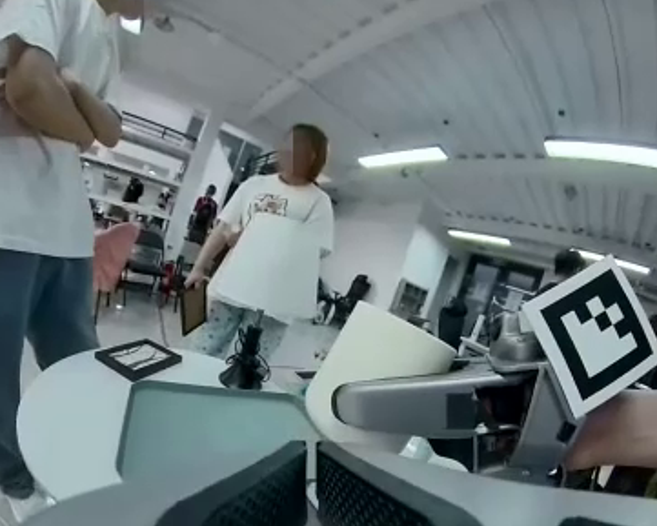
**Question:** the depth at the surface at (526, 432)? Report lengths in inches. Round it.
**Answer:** 4 inches

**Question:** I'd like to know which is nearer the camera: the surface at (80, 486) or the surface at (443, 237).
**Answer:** the surface at (80, 486)

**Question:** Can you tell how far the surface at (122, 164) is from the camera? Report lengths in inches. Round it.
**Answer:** 106 inches

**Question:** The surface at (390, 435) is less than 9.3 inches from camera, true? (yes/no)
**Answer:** yes

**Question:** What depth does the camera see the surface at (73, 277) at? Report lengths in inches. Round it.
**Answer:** 20 inches

